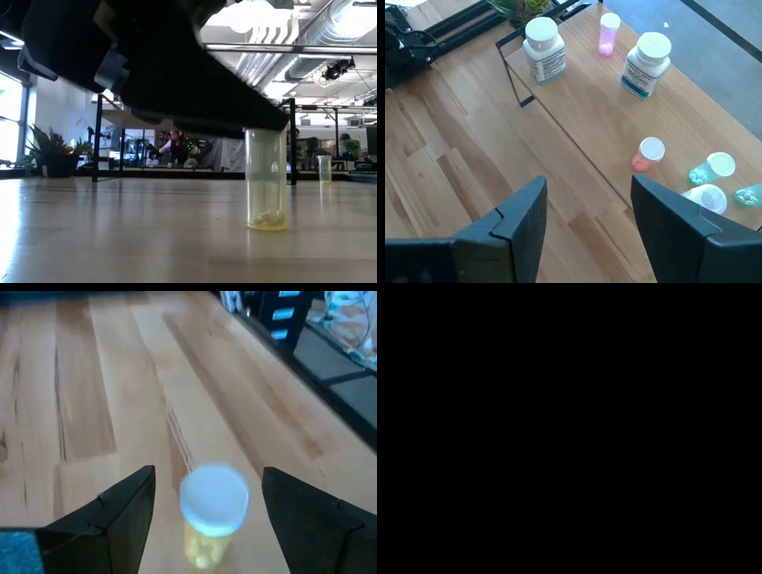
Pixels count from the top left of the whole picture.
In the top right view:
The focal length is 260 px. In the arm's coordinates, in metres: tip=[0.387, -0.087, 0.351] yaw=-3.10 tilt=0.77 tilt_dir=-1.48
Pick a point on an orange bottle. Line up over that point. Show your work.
Orange bottle: at (649, 153)
Where the gripper would land: (585, 237)
Gap right in the image ≈ 0.069 m
Gap up in the image ≈ 0.071 m
Image right, in the arm's axes = (cos(yaw), sin(yaw)) = (cos(-3.10), sin(-3.10)) = (-0.999, -0.042)
Image up, in the arm's axes = (-sin(yaw), cos(yaw)) = (0.042, -0.999)
Move = gap right * image right + gap up * image up = 0.069 * (-0.999, -0.042) + 0.071 * (0.042, -0.999) = (-0.066, -0.074) m
Target = tip + move = (0.387, -0.087) + (-0.066, -0.074) = (0.321, -0.161) m
Length of the move = sqrt((-0.066)^2 + (-0.074)^2) = 0.099 m
Lined up already (within 0.02 m)? 0.099 >= 0.02, so no
